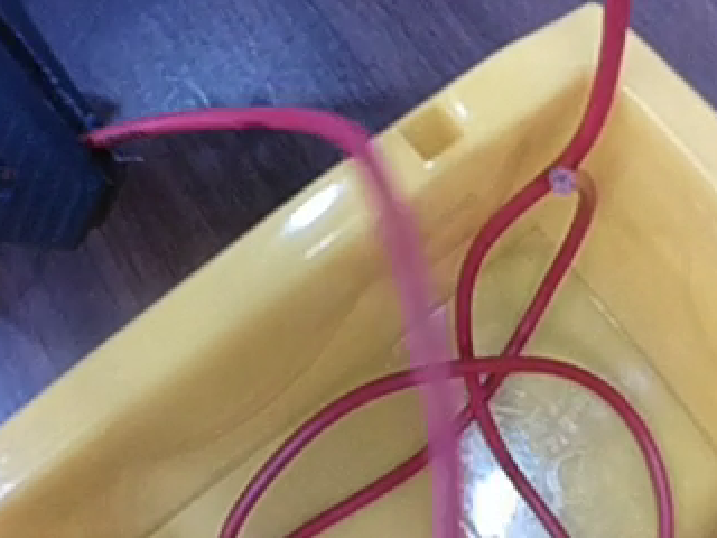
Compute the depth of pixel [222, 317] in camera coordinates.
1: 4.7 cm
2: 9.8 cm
2
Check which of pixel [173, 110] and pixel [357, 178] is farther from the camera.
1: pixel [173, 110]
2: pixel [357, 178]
1
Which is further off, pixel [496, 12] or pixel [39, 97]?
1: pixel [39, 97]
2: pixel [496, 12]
2
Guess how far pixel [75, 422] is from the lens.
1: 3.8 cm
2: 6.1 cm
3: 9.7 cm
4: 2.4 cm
3
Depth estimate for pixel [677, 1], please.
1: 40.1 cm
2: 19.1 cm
2
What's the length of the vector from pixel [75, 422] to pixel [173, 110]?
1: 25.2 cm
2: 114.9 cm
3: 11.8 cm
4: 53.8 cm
3
